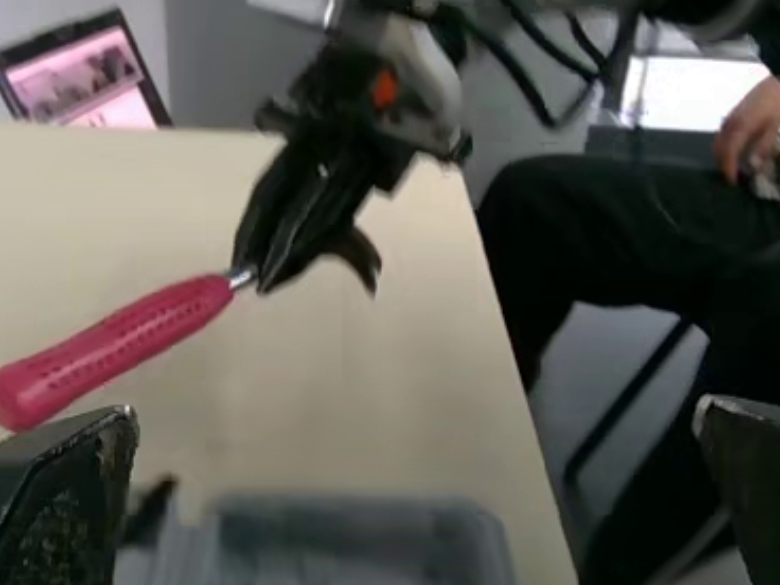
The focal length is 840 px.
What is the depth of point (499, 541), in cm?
31.2
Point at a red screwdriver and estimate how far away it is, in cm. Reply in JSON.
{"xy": [24, 393], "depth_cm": 24.5}
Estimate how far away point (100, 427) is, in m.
0.093
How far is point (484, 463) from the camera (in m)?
0.379
